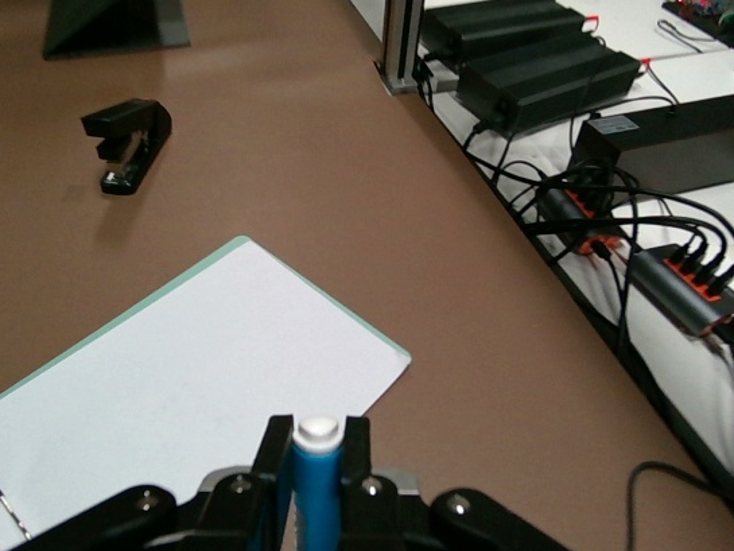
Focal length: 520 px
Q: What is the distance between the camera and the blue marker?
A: Depth: 5.8 inches.
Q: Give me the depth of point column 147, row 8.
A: It's 34.2 inches away.
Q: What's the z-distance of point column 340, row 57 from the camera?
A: That's 31.5 inches.
